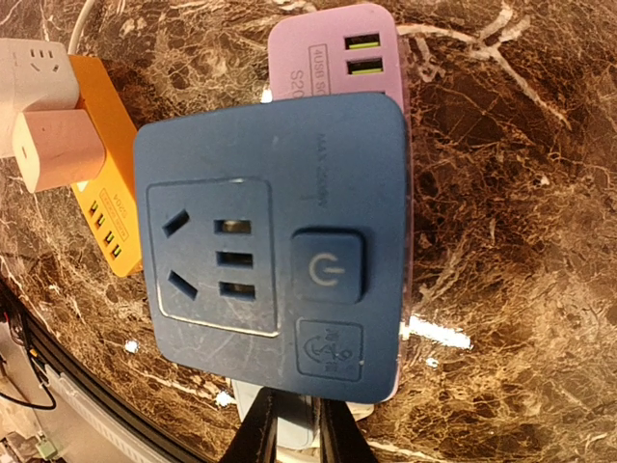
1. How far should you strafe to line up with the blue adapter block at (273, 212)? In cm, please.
About 0.5 centimetres to the left, I think.
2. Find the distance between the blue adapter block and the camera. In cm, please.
Approximately 5.8 centimetres.
